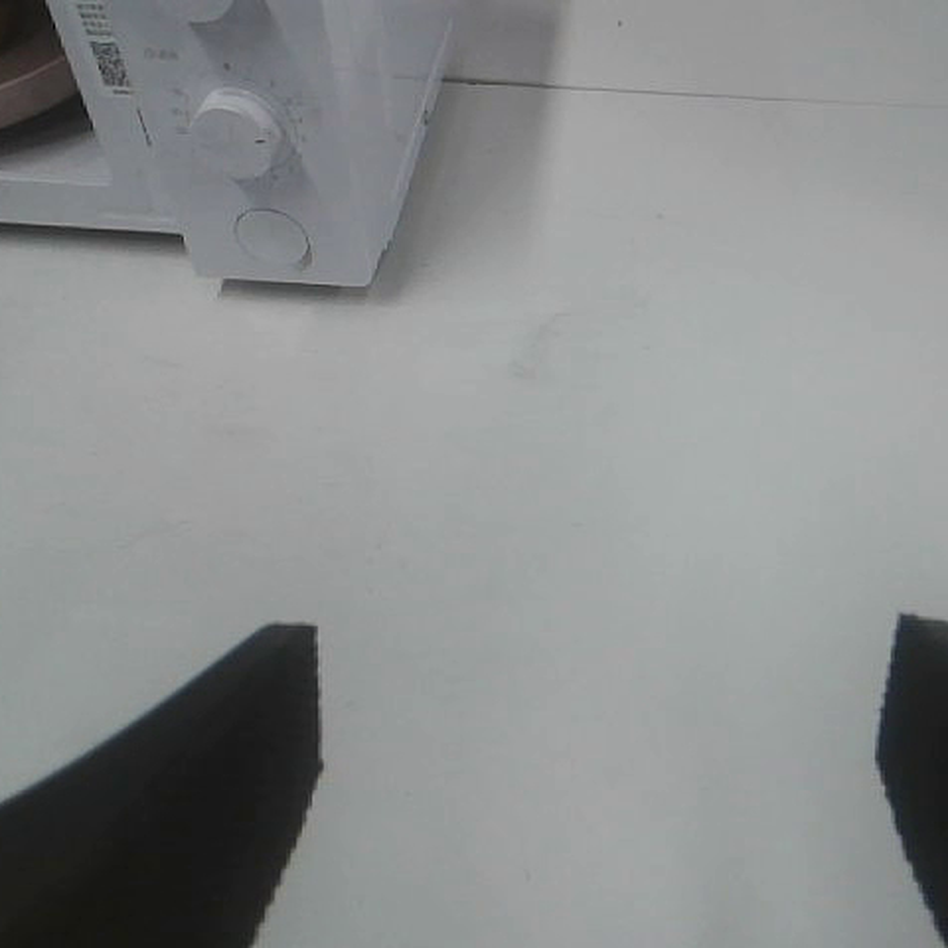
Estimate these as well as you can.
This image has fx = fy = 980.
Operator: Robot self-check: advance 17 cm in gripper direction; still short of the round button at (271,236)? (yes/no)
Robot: Yes.
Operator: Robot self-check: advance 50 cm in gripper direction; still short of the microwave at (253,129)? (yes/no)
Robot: No.
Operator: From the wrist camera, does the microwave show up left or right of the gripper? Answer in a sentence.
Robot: Relative to the end effector, the microwave falls on the left.
